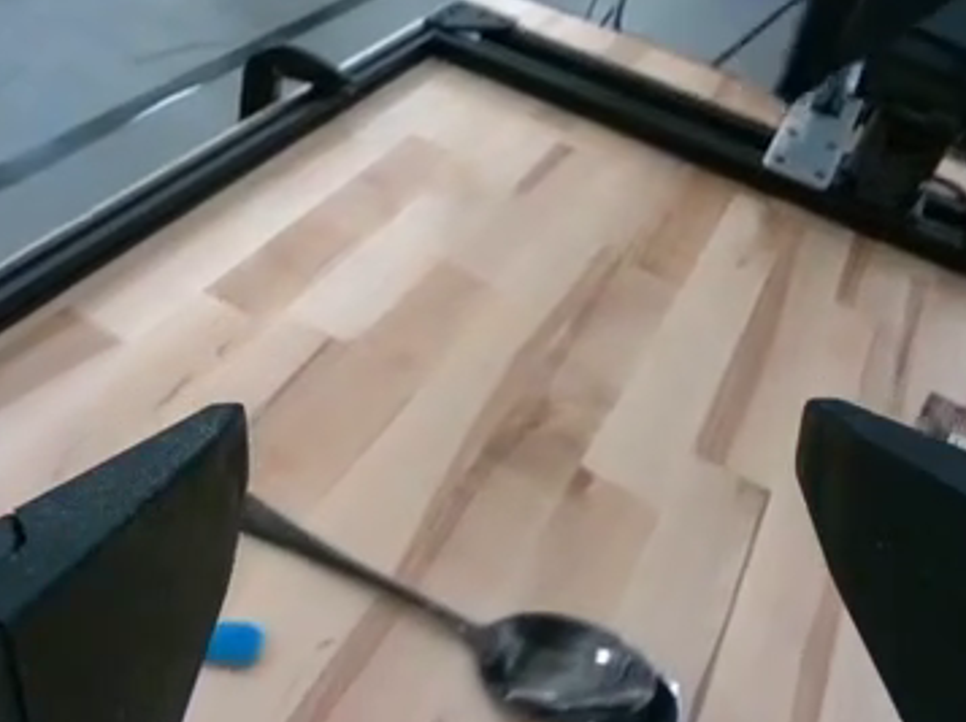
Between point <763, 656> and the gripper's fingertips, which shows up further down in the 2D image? Point <763, 656>
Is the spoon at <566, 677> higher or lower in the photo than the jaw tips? Lower
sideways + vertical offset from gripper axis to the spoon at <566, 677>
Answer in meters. 0.034 to the right; 0.192 down
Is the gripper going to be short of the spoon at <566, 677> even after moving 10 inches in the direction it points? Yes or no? No
